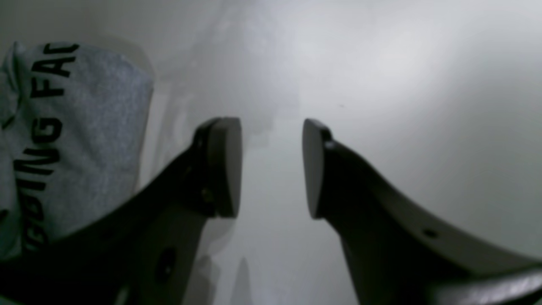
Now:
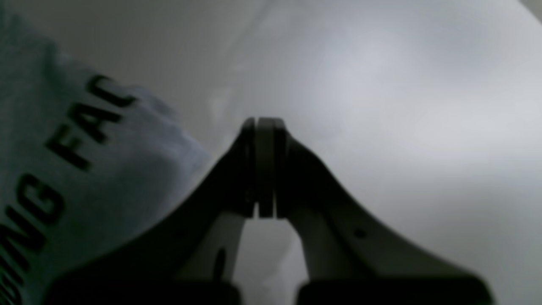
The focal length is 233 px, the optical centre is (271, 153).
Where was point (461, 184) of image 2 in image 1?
[320, 62]
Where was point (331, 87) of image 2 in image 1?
[197, 22]
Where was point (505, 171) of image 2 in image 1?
[352, 43]
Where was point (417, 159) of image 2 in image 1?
[280, 54]
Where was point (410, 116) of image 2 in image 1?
[265, 25]
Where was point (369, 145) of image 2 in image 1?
[239, 55]
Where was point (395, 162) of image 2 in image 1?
[263, 61]
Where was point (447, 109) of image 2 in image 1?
[293, 12]
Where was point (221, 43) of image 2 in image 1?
[100, 15]
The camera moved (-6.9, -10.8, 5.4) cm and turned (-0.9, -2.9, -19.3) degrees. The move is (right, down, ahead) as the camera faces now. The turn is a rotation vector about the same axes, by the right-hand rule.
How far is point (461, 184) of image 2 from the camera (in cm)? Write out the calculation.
Match in image 1: (320, 62)
Lens distortion: small
Corrected for the turn = (320, 62) rotated by (0.9, 2.9, 19.3) degrees = (361, 80)
Parallax in y = 80 - 184 = -104 px
Pixels from centre = 80 - 153 = -73 px
Depth = (focal length * move down - pixels from centre * move ahead) / parallax = (233 * (-10.8) - (-73) * 5.4) / (-104) = (-2516.4 - (-394.2)) / (-104) = -2122.2 / (-104) = 20.4 cm
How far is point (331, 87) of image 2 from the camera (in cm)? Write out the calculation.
Match in image 1: (197, 22)
Lens distortion: small
Corrected for the turn = (197, 22) rotated by (0.9, 2.9, 19.3) degrees = (257, 3)
Parallax in y = 3 - 87 = -84 px
Pixels from centre = 3 - 153 = -150 px
Depth = (focal length * move down - pixels from centre * move ahead) / parallax = (233 * (-10.8) - (-150) * 5.4) / (-84) = (-2516.4 - (-810)) / (-84) = -1706.4 / (-84) = 20.3 cm
